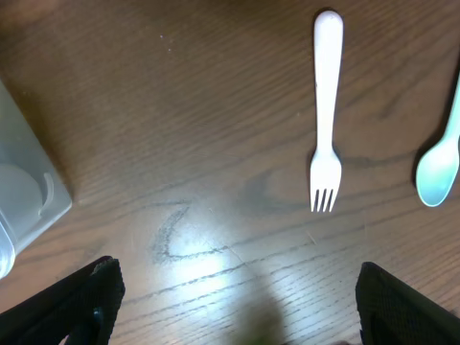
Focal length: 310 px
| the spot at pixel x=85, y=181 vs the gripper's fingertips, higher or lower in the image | higher |
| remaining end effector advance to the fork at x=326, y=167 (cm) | 16.1 |
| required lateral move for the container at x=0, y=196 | left |
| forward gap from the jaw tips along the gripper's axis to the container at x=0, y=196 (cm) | 9.0 |
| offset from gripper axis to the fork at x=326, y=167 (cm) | 7.3 right, 3.1 down |
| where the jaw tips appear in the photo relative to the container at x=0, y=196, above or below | below |
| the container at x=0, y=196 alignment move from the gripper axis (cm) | 14.2 left, 2.0 down |
